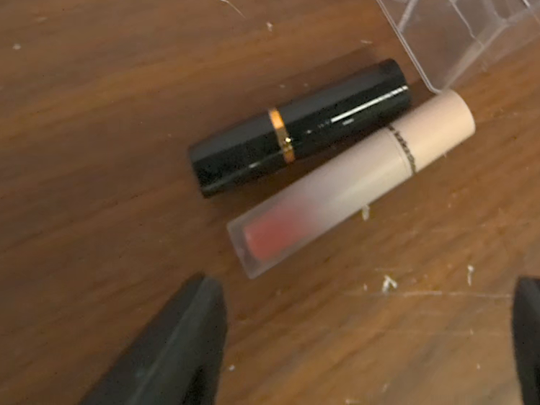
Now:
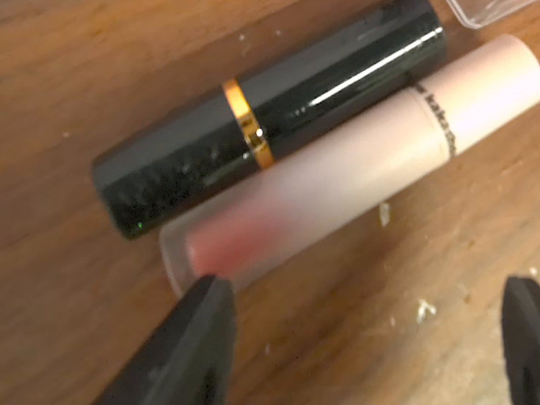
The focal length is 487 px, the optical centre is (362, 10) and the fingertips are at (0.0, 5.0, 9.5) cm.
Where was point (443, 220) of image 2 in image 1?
[406, 222]
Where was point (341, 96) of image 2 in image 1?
[339, 123]
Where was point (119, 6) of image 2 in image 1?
[210, 60]
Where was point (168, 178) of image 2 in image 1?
[231, 159]
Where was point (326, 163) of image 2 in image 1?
[330, 175]
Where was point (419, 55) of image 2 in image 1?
[391, 103]
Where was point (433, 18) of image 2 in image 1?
[402, 80]
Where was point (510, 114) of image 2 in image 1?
[450, 147]
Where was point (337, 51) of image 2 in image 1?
[338, 95]
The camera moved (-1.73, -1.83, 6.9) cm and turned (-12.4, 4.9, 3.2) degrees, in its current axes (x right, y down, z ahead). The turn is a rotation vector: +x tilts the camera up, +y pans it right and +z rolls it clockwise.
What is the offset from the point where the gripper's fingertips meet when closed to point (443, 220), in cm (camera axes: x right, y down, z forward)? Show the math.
In image 1: (406, 222)
Lens distortion: small
Without the rotation = (406, 222) rotated by (12.4, -4.9, -3.2) degrees = (371, 104)
Parallax in y = 104 - 220 = -116 px
Pixels from centre = 104 - 10 = 94 px
Depth = (focal length × move down - pixels from centre × move ahead) / parallax = (487 × (-1.83) - 94 × 6.9) / (-116) = (-891.21 - 648.6) / (-116) = -1539.81 / (-116) = 13.3 cm
Right of the camera ≈ 2.2 cm
Down from the camera ≈ 5.3 cm
From the fingertips = (right, down, depth) - fingertips = (2.2, 5.3, 13.3) - (0.0, 5.0, 9.5) = (2.2, 0.3, 3.8) cm
Between the fingers? no
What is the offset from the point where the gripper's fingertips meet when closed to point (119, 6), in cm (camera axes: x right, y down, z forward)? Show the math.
In image 1: (210, 60)
Lens distortion: small
Without the rotation = (210, 60) rotated by (12.4, -4.9, -3.2) degrees = (163, -36)
Parallax in x = 163 - 119 = 44 px
Pixels from centre = 163 - 362 = -199 px
Depth = (focal length × move right - pixels from centre × move ahead) / parallax = (487 × (-1.73) - (-199) × 6.9) / 44 = (-842.51 - (-1373.1)) / 44 = 530.59 / 44 = 12.1 cm
Right of the camera = (x - centre x) × depth / focal length = (119 - 362) × 12.1 / 487 = -6.0 cm
Down from the camera = (y - centre y) × depth / focal length = (6 - 10) × 12.1 / 487 = -0.1 cm
From the fingertips = (right, down, depth) - fingertips = (-6.0, -0.1, 12.1) - (0.0, 5.0, 9.5) = (-6.0, -5.1, 2.6) cm
Between the fingers? no
